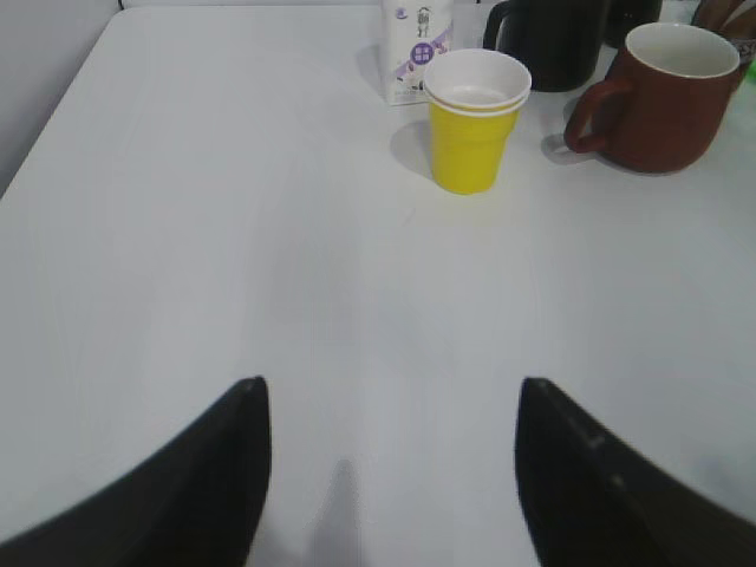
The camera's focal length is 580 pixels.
Q: Looking at the yellow cup located at column 478, row 89, how wide is it? Use cm.
A: approximately 5.6 centimetres
Q: I'm curious how long the yellow cup located at column 478, row 89 is. Use cm.
A: approximately 9.9 centimetres
